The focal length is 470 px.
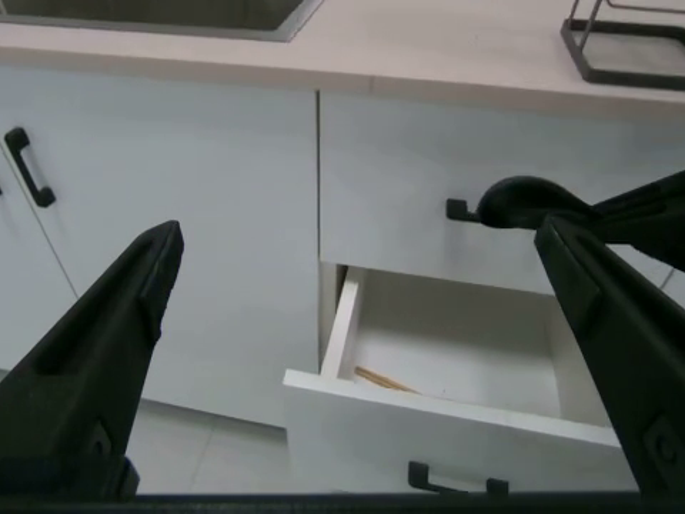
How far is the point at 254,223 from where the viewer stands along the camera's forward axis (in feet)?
1.77

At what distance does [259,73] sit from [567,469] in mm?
464

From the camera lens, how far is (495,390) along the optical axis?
64.1 centimetres

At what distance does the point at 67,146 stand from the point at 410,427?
47.7 cm

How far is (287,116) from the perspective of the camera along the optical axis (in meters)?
0.45

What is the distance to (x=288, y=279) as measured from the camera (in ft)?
1.93

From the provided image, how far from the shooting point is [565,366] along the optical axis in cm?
62.7

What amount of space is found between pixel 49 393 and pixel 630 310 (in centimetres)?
10.8

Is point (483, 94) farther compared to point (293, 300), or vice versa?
point (293, 300)

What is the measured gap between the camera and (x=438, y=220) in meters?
0.50

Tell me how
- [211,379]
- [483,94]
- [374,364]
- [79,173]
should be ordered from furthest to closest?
[211,379]
[374,364]
[79,173]
[483,94]

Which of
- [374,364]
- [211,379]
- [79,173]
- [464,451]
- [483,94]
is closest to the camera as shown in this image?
[483,94]

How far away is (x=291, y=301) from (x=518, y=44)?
1.283 feet

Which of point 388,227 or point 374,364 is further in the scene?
point 374,364

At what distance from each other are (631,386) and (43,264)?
748 mm

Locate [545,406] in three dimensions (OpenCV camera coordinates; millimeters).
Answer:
(270, 199, 625)

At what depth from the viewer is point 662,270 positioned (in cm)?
49.3

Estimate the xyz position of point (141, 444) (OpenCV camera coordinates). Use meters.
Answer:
(-0.388, 0.363, 0.884)

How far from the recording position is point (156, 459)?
86.9 cm

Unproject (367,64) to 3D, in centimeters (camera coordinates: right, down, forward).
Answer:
(2.2, -16.9, 41.5)

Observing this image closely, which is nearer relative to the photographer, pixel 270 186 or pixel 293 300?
pixel 270 186

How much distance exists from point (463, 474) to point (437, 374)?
17.6 centimetres

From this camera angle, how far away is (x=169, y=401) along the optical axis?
848 mm
